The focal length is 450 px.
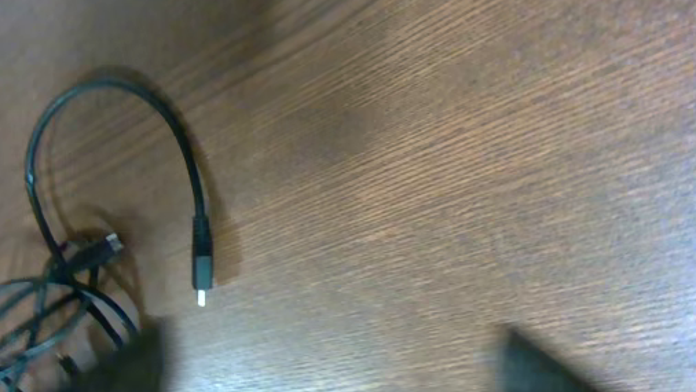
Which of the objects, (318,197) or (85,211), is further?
(85,211)

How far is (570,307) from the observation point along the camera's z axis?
0.647 ft

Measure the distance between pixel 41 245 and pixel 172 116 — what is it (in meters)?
0.175

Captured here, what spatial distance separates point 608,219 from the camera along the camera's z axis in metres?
0.186

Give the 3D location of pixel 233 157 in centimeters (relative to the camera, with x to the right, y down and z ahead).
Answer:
(-6.7, -2.3, 25.8)

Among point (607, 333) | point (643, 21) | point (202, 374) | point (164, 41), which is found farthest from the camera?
point (202, 374)

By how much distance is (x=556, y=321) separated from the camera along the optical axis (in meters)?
0.200

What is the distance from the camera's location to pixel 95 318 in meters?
0.321

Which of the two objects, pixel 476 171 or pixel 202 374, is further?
pixel 202 374

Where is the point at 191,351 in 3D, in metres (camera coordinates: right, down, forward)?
(-0.102, 0.102, 0.293)

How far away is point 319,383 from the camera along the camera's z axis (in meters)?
0.255

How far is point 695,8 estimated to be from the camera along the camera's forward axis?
0.539ft

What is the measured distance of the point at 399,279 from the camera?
0.227 m

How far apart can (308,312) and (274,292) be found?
0.024m

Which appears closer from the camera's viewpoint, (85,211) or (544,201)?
(544,201)

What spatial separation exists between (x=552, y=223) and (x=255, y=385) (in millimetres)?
195

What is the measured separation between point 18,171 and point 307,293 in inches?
10.56

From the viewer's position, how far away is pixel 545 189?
0.194 m

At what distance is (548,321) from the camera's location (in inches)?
7.94

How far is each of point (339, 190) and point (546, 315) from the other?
11.3 cm

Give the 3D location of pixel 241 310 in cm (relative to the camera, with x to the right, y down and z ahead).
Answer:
(-6.5, 6.9, 27.1)

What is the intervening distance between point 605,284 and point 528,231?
0.120 feet

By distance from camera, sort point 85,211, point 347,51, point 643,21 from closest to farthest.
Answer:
point 643,21 → point 347,51 → point 85,211
